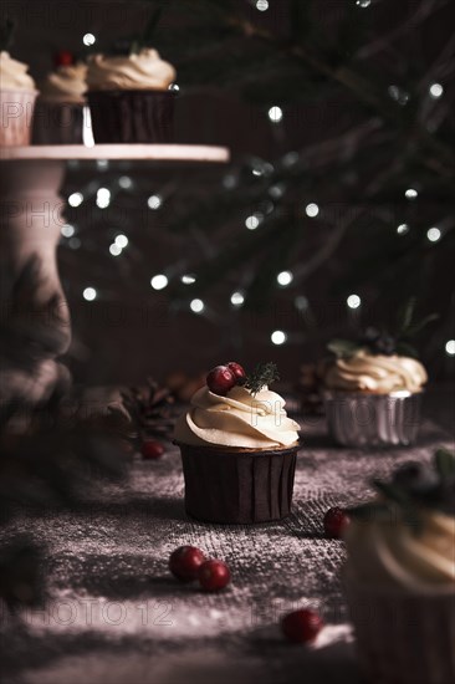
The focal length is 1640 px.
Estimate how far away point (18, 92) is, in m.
1.090
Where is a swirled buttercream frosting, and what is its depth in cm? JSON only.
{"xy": [236, 420], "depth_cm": 89.2}
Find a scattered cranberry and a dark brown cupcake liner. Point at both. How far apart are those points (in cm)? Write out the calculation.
Scattered cranberry: at (301, 626), depth ~ 72.4 cm
Dark brown cupcake liner: at (238, 484), depth ~ 89.7 cm
Gap across the image ~ 5.5 cm
Depth gap = 89.7 - 72.4 = 17.3 cm
Straight-line distance = sqrt(gap across the image**2 + depth gap**2) = sqrt(5.5**2 + 17.3**2) = 18.2 cm
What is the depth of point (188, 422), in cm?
91.1
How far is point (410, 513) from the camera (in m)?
0.671
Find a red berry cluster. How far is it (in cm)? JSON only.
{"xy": [199, 568], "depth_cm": 79.1}
